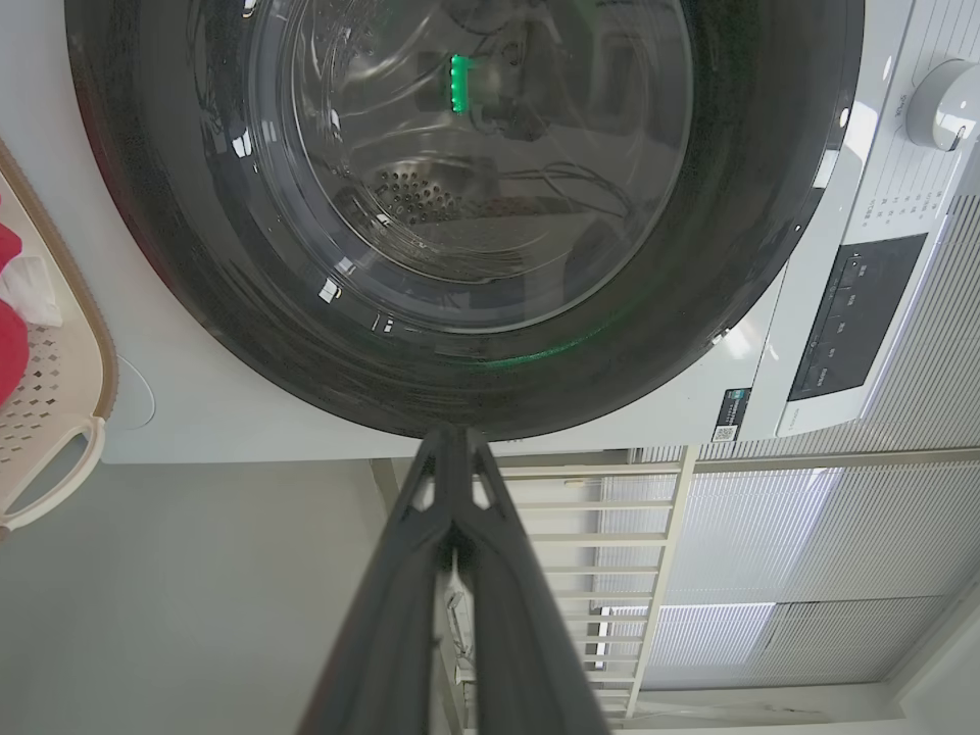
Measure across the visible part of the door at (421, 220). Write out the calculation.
Physical span ~ 46.7 cm
Opposite edges: (125, 220), (810, 220)
Apparent span = 810 - 125 = 685 px
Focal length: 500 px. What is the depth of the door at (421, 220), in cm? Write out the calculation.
Distance = focal length * physical span / apparent span = 500 * 46.7 / 685 = 34.1 cm
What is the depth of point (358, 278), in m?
0.421
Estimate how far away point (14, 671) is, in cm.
45.5
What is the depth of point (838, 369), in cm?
45.8
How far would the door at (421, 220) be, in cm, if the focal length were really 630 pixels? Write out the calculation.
Distance = focal length * physical span / apparent span = 630 * 46.7 / 685 = 43.0 cm
